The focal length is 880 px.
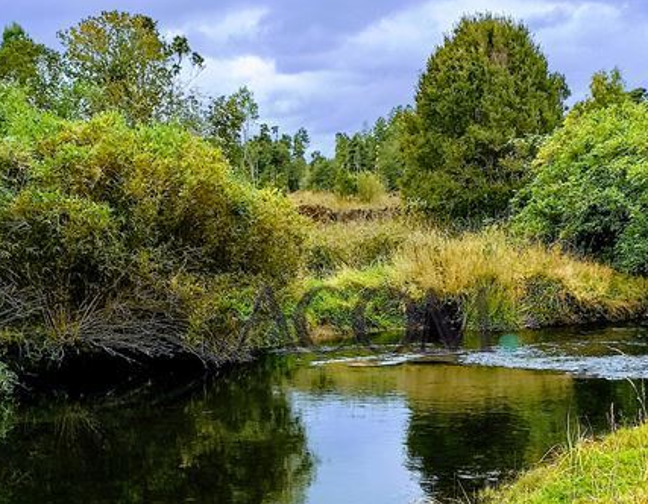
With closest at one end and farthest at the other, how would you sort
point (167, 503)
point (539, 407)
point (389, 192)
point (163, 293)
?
point (167, 503), point (539, 407), point (163, 293), point (389, 192)

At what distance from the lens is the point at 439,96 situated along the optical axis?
30.0m

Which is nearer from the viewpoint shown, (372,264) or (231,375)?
(231,375)

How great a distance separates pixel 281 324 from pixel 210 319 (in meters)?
3.70

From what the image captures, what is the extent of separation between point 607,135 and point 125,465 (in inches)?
660

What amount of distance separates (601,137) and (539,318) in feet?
18.0

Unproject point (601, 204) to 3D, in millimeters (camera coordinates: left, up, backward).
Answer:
(-6539, 1124, -20549)

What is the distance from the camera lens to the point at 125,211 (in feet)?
49.0

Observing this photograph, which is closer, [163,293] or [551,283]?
[163,293]

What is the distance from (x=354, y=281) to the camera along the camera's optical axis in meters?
21.1

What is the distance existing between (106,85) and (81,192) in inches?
577

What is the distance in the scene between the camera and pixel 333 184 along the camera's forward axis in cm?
3735

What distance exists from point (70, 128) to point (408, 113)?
1796 cm

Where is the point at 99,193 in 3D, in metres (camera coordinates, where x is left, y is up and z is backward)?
(3.68, 0.94, -14.86)

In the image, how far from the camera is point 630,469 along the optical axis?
6.65 meters

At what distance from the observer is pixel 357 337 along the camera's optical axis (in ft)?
65.4

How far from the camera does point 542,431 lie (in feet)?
31.6

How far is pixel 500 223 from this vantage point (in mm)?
25889

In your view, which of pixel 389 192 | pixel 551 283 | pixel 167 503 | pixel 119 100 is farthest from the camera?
pixel 389 192

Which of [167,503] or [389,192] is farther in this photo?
[389,192]

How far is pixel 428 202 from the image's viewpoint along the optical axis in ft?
97.7

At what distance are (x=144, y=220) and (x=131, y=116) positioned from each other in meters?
13.8

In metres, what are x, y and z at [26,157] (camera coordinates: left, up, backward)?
(4.72, 1.49, -14.47)
